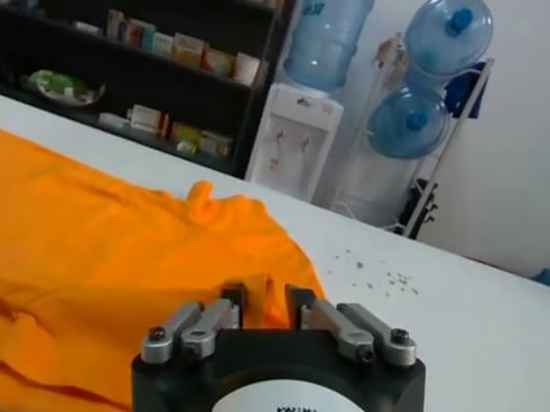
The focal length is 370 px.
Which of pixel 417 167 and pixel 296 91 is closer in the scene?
pixel 296 91

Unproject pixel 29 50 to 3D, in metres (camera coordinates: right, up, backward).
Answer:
(-1.310, 0.828, -1.855)

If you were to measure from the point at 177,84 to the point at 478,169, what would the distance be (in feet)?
4.955

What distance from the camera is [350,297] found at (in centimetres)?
39.1

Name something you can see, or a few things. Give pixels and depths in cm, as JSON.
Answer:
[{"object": "shirt", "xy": [53, 225], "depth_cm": 33.7}]

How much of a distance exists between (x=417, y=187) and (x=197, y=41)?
122.9cm

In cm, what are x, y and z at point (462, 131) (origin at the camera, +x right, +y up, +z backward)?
(85.5, 34.2, -174.5)

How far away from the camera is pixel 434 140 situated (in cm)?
135.5

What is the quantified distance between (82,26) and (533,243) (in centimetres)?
244.4

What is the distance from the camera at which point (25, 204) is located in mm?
353

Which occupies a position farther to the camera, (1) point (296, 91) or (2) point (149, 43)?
(2) point (149, 43)

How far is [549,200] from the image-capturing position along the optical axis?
1800mm

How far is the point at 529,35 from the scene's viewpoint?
1.583 meters

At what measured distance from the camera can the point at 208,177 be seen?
57.3 cm

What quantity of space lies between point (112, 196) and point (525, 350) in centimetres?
48.4

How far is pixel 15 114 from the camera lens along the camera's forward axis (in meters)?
0.560

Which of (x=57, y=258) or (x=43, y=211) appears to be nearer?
(x=57, y=258)

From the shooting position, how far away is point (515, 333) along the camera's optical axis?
43.1 cm
